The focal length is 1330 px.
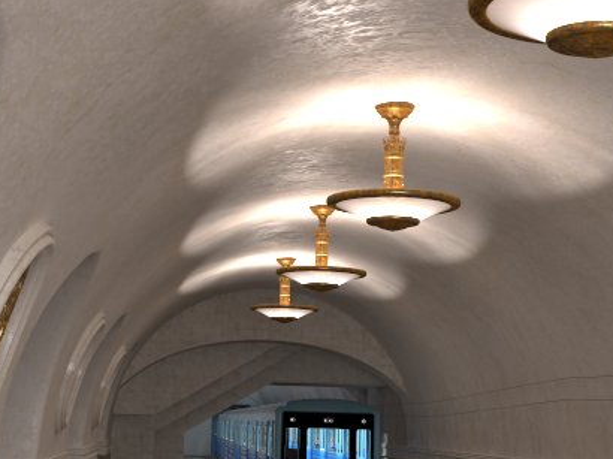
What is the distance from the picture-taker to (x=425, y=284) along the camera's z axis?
58.0ft

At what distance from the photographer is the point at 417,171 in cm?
1234

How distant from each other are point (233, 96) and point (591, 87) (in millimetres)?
2339

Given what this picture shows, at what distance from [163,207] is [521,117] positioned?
3066 millimetres

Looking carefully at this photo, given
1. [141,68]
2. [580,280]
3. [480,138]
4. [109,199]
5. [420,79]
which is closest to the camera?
[141,68]

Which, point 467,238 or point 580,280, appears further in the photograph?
point 467,238

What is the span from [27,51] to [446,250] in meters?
10.9

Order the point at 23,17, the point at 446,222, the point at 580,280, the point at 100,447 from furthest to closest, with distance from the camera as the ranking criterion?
the point at 100,447
the point at 446,222
the point at 580,280
the point at 23,17

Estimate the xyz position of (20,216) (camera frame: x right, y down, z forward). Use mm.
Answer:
(-1386, -65, 6411)

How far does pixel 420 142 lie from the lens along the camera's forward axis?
1125 centimetres

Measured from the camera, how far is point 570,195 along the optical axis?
10992mm

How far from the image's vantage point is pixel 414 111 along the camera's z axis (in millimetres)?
10199

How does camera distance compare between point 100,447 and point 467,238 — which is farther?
point 100,447

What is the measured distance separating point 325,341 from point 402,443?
292cm

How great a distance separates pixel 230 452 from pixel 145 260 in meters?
34.0

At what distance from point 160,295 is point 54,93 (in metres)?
12.7

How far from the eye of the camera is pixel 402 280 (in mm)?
18360

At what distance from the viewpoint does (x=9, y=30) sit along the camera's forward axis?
172 inches

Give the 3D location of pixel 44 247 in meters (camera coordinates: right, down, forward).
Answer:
(-1.37, 0.09, 6.90)

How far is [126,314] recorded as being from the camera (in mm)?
16130

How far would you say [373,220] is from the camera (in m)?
9.81

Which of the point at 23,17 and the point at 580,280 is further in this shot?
the point at 580,280

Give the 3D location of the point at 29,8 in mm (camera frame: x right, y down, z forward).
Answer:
(-917, -731, 4381)
